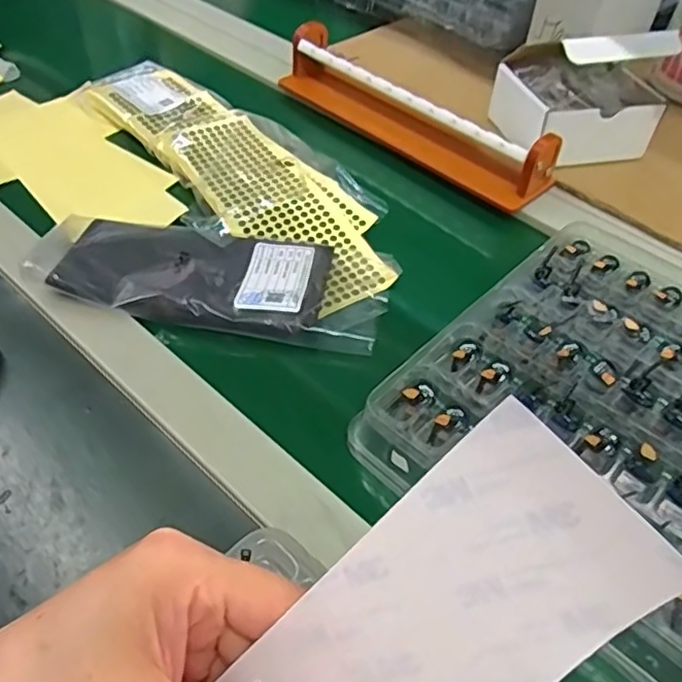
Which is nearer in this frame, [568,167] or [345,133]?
[568,167]

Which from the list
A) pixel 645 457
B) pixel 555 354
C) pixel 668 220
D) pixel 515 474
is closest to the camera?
pixel 515 474

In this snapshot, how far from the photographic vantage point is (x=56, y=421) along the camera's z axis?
381mm

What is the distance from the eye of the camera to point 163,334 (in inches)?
17.78

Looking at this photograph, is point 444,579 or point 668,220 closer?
point 444,579

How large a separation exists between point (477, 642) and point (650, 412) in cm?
26.1

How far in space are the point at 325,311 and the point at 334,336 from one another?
1.40 inches

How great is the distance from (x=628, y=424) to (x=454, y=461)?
251 millimetres

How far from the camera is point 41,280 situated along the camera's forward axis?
1.429 feet

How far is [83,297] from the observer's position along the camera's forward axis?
0.434 metres

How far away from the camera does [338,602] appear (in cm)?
18.1

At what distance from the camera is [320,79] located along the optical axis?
64.7 cm

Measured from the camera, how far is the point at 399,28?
760 millimetres

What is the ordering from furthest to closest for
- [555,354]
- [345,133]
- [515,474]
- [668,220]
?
1. [345,133]
2. [668,220]
3. [555,354]
4. [515,474]

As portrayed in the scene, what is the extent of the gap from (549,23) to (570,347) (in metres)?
0.387

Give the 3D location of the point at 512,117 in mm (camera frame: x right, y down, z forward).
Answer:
(162, -211, 601)

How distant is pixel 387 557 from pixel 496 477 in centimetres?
3.9

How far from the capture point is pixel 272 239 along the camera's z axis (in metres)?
0.493

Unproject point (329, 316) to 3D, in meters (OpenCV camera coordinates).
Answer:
(-0.009, -0.017, 0.458)

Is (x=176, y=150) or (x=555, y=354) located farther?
(x=176, y=150)

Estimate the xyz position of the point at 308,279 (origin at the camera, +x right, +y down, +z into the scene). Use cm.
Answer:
(-2.3, -4.4, 45.8)

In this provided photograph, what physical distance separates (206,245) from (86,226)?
0.318 feet

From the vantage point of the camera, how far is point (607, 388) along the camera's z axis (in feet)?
1.289
